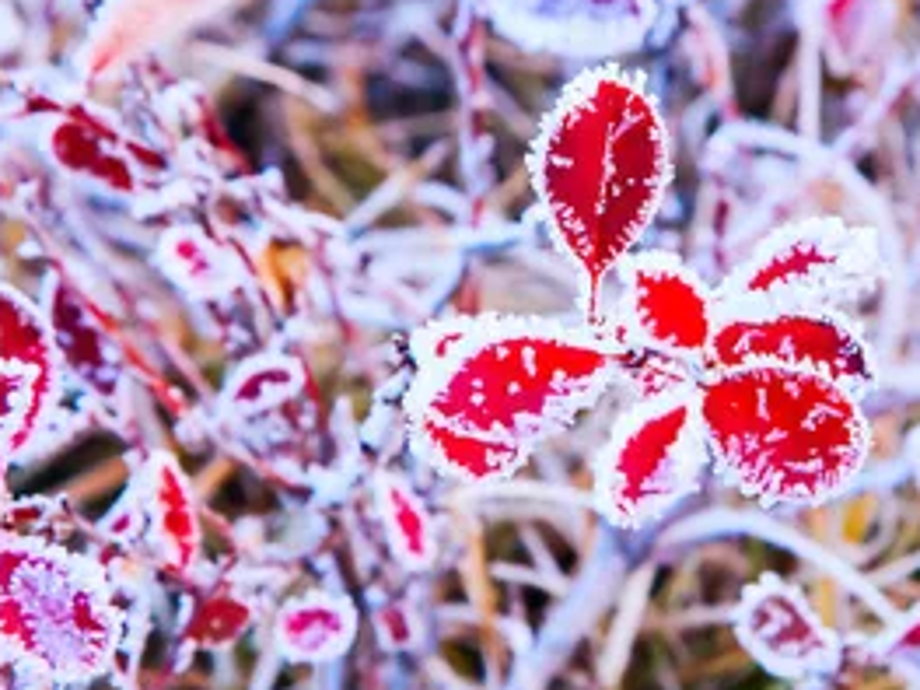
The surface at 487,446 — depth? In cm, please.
Around 30.6 cm.
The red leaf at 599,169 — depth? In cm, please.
Around 30.7 cm.
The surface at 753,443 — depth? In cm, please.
Around 30.6 cm.
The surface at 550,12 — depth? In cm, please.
Around 36.4 cm.
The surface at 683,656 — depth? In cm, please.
Around 43.9 cm.
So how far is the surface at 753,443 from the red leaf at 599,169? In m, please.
Around 0.031 m.
